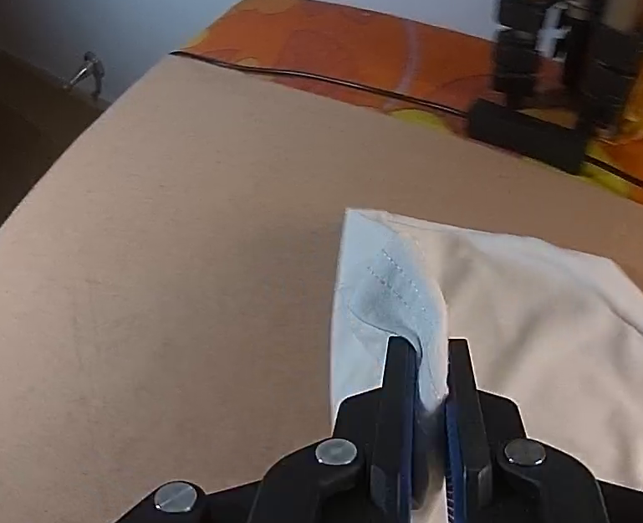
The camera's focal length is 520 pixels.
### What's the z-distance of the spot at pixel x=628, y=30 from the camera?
19.0 cm

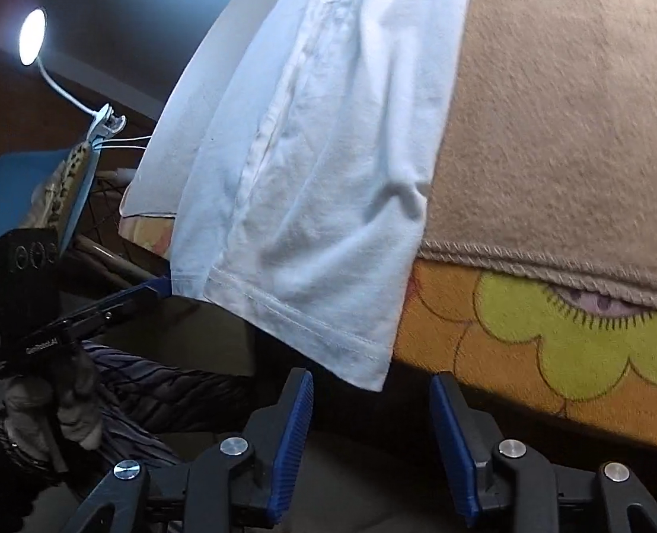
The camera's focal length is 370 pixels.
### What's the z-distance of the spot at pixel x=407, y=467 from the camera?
35.5 cm

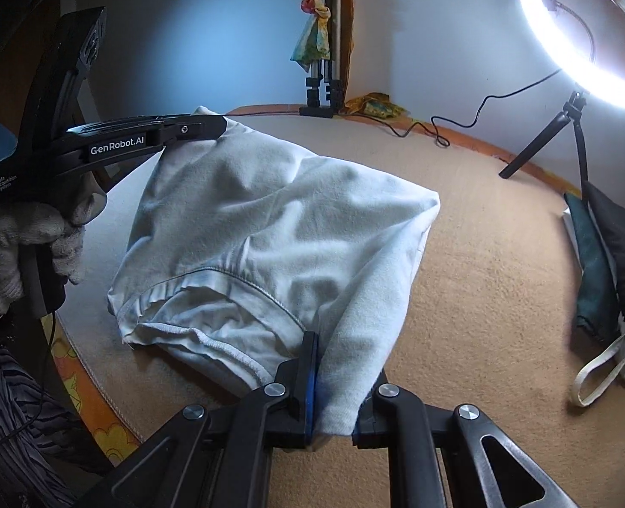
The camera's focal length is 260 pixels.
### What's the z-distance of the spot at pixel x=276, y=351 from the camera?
13.9 cm

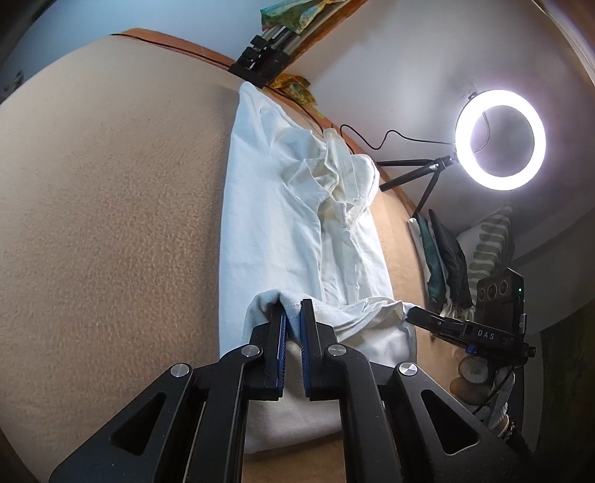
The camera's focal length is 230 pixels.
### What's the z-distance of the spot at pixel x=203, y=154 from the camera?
17.4 cm

